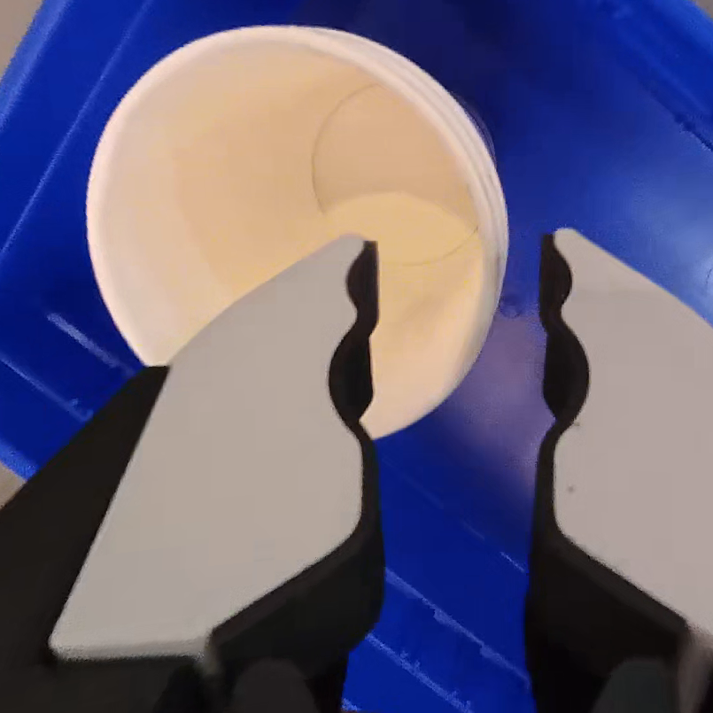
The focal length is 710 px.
Estimate the camera's range to point x=389, y=95. A rough figure will do.
roughly 16 cm
what is distance of point x=230, y=399 to the camera
A rough figure will do.
roughly 9 cm
In three-dimensional space, how far apart are point x=458, y=132 and point x=389, y=95? A rough figure will do.
roughly 4 cm
Which of point x=458, y=132 and point x=142, y=397 is at the greater distance from the camera?
point x=458, y=132
I'd like the distance from the camera to point x=246, y=608. A rough figure will do.
roughly 7 cm
From the camera, how far is point x=5, y=452? A rough figure will do.
roughly 23 cm
Depth of point x=372, y=112 from the viewer? A rough figure will do.
roughly 16 cm
distance point x=142, y=397 and point x=230, y=399
A rough figure will do.
roughly 1 cm
